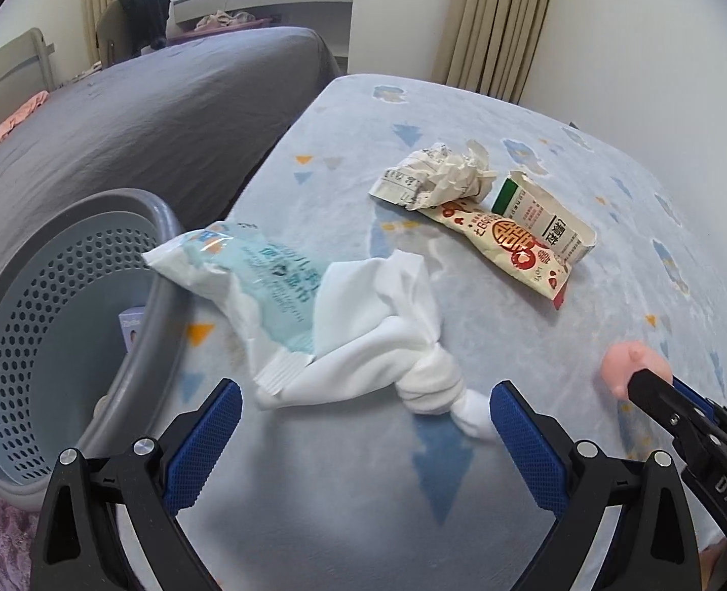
Input: How far into the scene is the spot at [176, 132], counting from the camera, in metres?
Output: 0.381 m
Input: whats closer to the camera the spot at [290, 348] or the spot at [416, 244]
Output: The spot at [290, 348]
Input: How far away does the spot at [321, 363] sit from the point where this was shot, in metres?
Output: 0.119 m
Input: What's the spatial distance between the spot at [312, 504] and the spot at [434, 280], in metres?
Output: 0.141 m
Input: What's the depth to the spot at [434, 280], in metres?
Output: 0.186 m
Input: Is the spot at [312, 504] located more distant from the camera compared to the spot at [198, 223]?
Output: No
Input: Determine the distance from the spot at [416, 244] to the spot at [198, 223]. (Unit: metres)
Output: 0.469 m
